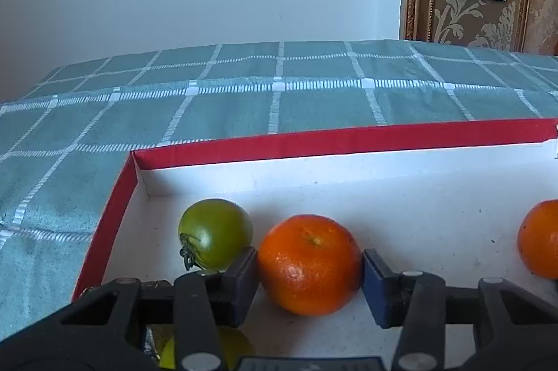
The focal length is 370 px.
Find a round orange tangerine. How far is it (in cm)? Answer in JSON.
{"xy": [309, 263], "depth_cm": 13.6}
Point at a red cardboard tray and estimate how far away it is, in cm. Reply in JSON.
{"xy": [351, 142], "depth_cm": 22.4}
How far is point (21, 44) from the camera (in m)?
0.555
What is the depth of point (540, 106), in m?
0.351
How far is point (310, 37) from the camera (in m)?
0.755
